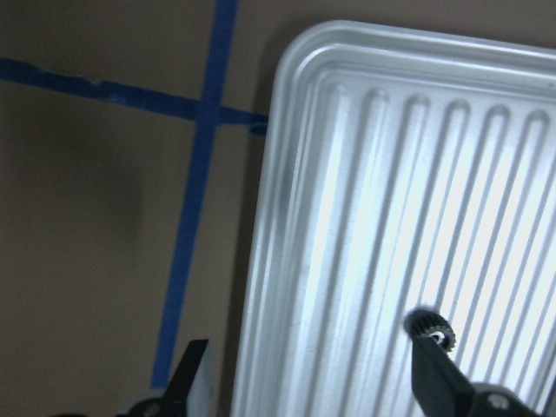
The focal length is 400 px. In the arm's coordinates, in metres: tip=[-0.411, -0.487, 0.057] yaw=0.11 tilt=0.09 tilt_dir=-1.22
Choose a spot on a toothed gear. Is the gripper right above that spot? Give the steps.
Toothed gear: at (427, 323)
Where the gripper would land: (299, 291)
Offset right in the picture ~ 0.071 m
Offset up in the picture ~ -0.020 m
Picture right, in the arm's axes = (cos(yaw), sin(yaw)) = (cos(0.11), sin(0.11)) = (0.994, 0.110)
Picture up, in the arm's axes = (-sin(yaw), cos(yaw)) = (-0.110, 0.994)
Move = offset right * picture right + offset up * picture up = 0.071 * (0.994, 0.110) + (-0.020) * (-0.110, 0.994) = (0.073, -0.012) m
Target = tip + move = (-0.411, -0.487) + (0.073, -0.012) = (-0.338, -0.499) m
Length of the move = sqrt(0.073**2 + (-0.012)**2) = 0.074 m
Lined up (within 0.02 m)? 0.074 >= 0.02, so no
